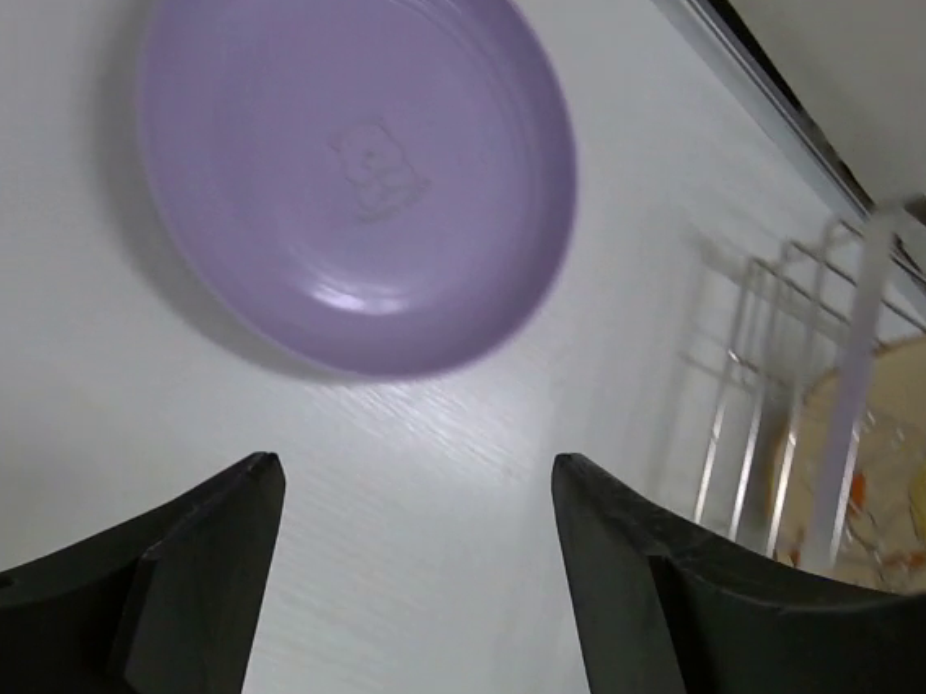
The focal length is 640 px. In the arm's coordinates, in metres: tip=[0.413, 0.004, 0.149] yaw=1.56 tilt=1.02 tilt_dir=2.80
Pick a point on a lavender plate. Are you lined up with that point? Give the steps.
Lavender plate: pixel (361, 162)
Where the gripper would land if lowered straight down: (274, 447)
Offset right in the image ≈ 0.036 m
Offset up in the image ≈ 0.126 m
Image right, in the arm's axes = (cos(yaw), sin(yaw)) = (cos(1.56), sin(1.56)) = (0.011, 1.000)
Image up, in the arm's axes = (-sin(yaw), cos(yaw)) = (-1.000, 0.011)
Move = offset right × image right + offset up × image up = 0.036 × (0.011, 1.000) + 0.126 × (-1.000, 0.011) = (-0.126, 0.037) m
New position = tip + move = (0.413, 0.004) + (-0.126, 0.037) = (0.287, 0.041) m
Length of the move = √((-0.126)² + 0.037²) = 0.131 m
Lined up (within 0.02 m)? 0.131 ≥ 0.02, so no
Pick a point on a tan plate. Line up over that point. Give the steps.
Tan plate: pixel (900, 544)
Where the gripper would land if lowered straight down: (274, 447)
Offset right in the image ≈ 0.330 m
Offset up in the image ≈ -0.059 m
Image right, in the arm's axes = (cos(yaw), sin(yaw)) = (cos(1.56), sin(1.56)) = (0.011, 1.000)
Image up, in the arm's axes = (-sin(yaw), cos(yaw)) = (-1.000, 0.011)
Move = offset right × image right + offset up × image up = 0.330 × (0.011, 1.000) + (-0.059) × (-1.000, 0.011) = (0.063, 0.329) m
New position = tip + move = (0.413, 0.004) + (0.063, 0.329) = (0.476, 0.333) m
Length of the move = √(0.063² + 0.329²) = 0.335 m
Lined up before the move (within 0.02 m)? 0.335 ≥ 0.02, so no
